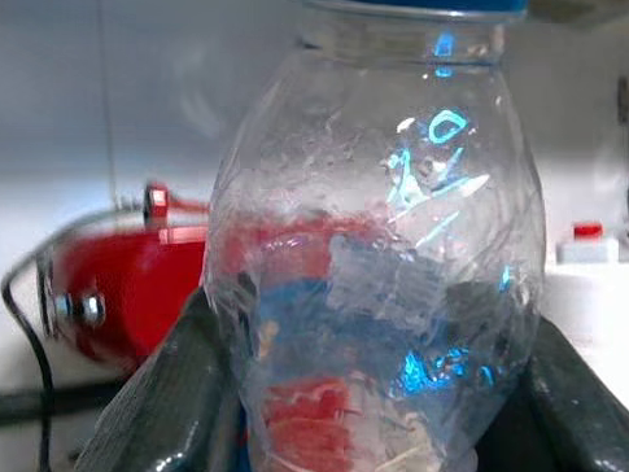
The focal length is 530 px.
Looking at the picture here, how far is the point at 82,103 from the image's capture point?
1.680 ft

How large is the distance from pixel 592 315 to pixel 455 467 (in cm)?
52.7

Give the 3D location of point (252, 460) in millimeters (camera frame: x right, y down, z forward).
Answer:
(-8, 31, 70)

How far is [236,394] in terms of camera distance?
2.69 inches

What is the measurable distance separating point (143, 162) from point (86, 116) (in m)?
0.069

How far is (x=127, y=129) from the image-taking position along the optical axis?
1.748 feet

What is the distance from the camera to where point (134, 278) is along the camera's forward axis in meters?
0.312

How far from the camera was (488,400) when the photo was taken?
2.58 inches

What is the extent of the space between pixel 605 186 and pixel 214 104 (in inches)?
27.92

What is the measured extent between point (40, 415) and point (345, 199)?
1.253 feet

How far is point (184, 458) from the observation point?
0.056m

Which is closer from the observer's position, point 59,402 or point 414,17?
point 414,17

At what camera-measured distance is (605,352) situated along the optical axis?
20.59 inches

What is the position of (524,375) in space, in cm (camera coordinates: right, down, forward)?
(2.7, 1.8, 6.6)

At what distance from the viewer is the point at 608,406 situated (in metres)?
0.061

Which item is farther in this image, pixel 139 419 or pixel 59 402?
pixel 59 402

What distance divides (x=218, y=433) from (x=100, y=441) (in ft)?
0.044

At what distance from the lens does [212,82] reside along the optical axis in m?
0.576

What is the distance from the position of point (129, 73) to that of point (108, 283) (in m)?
0.299

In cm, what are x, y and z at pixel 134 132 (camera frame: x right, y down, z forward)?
(-18.2, -10.3, 53.6)
